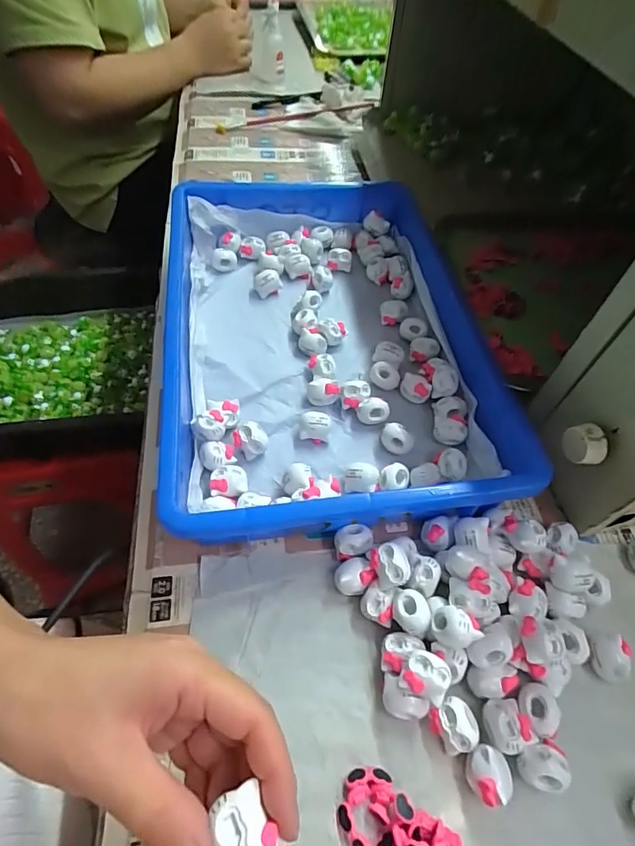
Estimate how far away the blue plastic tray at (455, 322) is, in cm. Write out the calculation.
Endpoints: (156, 467), (552, 467)
Physical span ~ 34.0 cm
Apparent span = 552 - 156 = 396 px
Focal length ~ 450 px
Depth = focal length * physical span / apparent span = 450 * 34.0 / 396 = 38.6 cm
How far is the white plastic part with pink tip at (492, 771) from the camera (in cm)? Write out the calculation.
Endpoints: (489, 745), (489, 807)
Physical span ~ 3.2 cm
Apparent span = 807 - 745 = 62 px
Depth = focal length * physical span / apparent span = 450 * 3.2 / 62 = 23.2 cm
